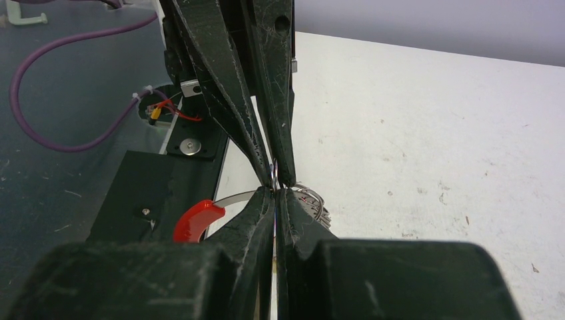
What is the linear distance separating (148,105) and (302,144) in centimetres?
25.2

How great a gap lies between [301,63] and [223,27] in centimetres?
44.3

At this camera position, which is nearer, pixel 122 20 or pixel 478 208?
pixel 478 208

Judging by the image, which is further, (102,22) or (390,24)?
(390,24)

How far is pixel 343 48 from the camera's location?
596 mm

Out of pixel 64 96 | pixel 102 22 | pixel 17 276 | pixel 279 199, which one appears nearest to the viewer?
pixel 279 199

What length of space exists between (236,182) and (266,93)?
26.9 cm

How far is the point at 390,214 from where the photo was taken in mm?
391

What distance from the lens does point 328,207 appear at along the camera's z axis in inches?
15.32

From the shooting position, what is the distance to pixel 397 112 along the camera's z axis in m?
0.502

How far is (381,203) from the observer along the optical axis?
1.311 ft

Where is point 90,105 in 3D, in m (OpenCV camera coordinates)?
(-0.298, -0.086, 0.450)

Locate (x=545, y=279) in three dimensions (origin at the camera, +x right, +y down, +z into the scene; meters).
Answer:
(0.331, 0.150, 0.358)

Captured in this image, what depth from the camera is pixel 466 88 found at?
55.6 centimetres

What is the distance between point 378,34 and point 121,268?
71.4 centimetres

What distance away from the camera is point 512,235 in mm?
389

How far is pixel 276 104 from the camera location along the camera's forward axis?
0.143 metres
